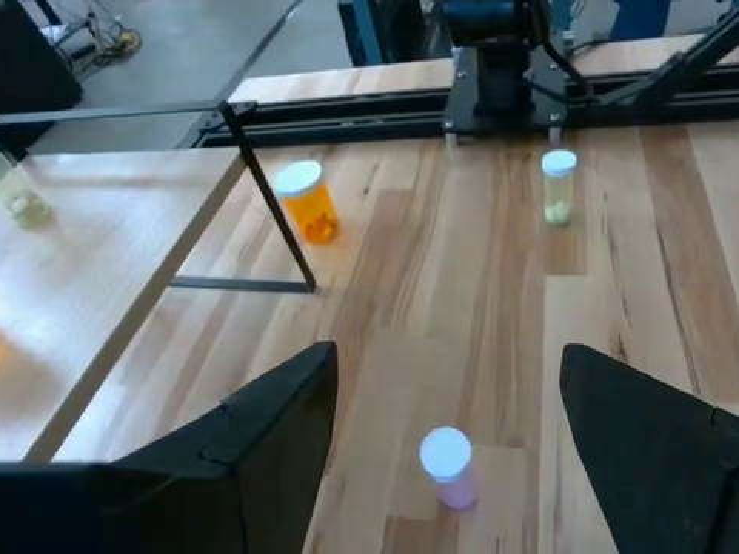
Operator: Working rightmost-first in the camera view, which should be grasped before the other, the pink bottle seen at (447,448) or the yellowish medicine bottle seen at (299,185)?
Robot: the pink bottle
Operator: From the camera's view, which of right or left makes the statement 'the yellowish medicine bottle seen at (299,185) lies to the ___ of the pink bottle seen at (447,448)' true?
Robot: left
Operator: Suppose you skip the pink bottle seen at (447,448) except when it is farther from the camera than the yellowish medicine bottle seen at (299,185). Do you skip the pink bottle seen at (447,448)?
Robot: yes
